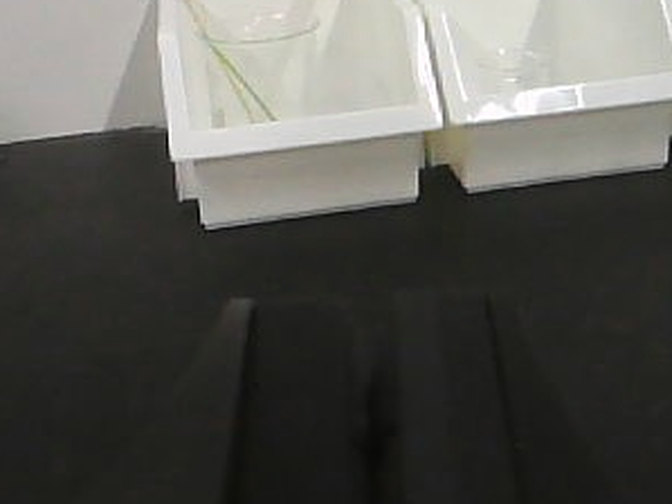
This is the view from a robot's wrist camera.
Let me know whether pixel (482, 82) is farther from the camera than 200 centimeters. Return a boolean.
False

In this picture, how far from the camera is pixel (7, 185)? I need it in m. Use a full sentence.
The distance from the camera to pixel (7, 185) is 0.747 meters.

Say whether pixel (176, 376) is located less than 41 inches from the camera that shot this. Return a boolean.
True

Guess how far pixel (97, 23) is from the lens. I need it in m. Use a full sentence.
From the viewpoint of this photo, pixel (97, 23) is 0.802 meters away.

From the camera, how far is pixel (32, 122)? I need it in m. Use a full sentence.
Relative to the camera, pixel (32, 122) sits at a depth of 0.826 meters.

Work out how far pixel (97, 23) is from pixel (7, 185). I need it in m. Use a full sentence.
The 3D distance between pixel (97, 23) and pixel (7, 185) comes to 0.140 meters.

